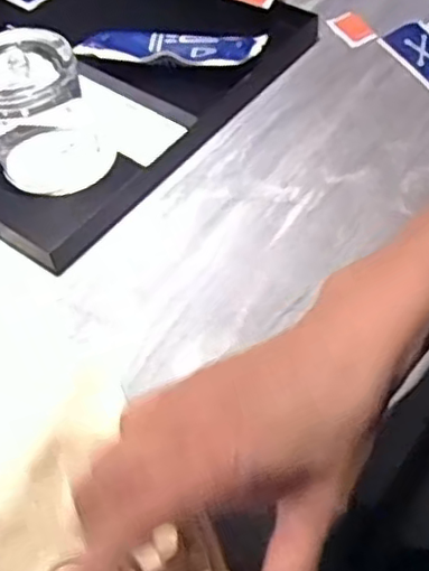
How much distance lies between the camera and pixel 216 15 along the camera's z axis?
60.3 cm

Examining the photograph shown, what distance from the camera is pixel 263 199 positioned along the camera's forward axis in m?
0.501

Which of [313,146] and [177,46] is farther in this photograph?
[177,46]

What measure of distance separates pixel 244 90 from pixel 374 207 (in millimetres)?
148

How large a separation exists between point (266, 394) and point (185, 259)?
0.751ft

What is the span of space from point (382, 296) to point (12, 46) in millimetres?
353

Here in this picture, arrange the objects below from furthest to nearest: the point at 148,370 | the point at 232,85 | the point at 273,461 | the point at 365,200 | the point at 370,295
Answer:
the point at 232,85, the point at 365,200, the point at 148,370, the point at 370,295, the point at 273,461

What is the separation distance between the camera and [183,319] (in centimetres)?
44.1

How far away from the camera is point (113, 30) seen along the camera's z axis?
60.8 centimetres

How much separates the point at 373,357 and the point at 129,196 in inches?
11.35

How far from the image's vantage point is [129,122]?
550 millimetres

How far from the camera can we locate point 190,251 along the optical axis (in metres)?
0.474

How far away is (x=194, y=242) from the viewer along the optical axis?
0.478 meters

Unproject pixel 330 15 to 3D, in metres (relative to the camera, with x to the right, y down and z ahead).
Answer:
(0.106, -0.240, 0.639)

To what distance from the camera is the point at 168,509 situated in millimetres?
233

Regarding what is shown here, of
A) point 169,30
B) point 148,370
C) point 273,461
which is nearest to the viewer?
point 273,461

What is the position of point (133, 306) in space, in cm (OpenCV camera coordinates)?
(-5.1, 1.5, 45.0)

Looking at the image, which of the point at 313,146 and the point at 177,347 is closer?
the point at 177,347

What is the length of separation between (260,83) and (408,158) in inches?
5.37

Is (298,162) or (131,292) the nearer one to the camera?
(131,292)

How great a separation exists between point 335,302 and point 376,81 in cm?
35.2

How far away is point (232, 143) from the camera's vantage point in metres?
0.542

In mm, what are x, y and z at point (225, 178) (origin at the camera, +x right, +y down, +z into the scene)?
(9, -77, 516)
